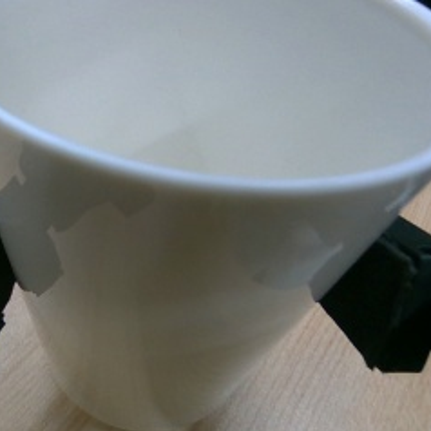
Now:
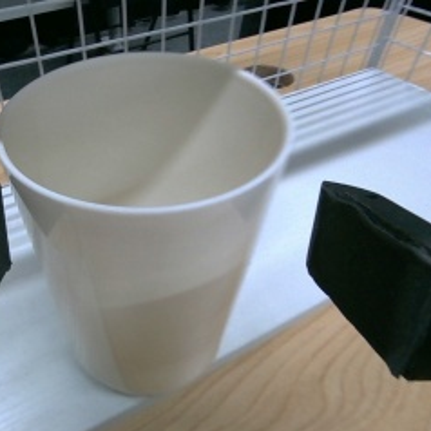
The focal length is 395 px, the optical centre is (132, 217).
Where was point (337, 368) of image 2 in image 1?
out of view
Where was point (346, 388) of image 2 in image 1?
out of view
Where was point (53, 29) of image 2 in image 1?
out of view
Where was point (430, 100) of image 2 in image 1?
out of view
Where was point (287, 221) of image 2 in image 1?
out of view
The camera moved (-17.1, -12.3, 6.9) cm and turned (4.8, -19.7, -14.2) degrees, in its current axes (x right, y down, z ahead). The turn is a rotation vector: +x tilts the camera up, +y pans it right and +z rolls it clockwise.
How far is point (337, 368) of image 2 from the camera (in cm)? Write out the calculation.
In image 1: out of view, so can't triangulate
Depth by eye ≈ 17.1 cm
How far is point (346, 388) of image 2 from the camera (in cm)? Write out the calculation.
In image 1: out of view, so can't triangulate
Depth by eye ≈ 16.5 cm
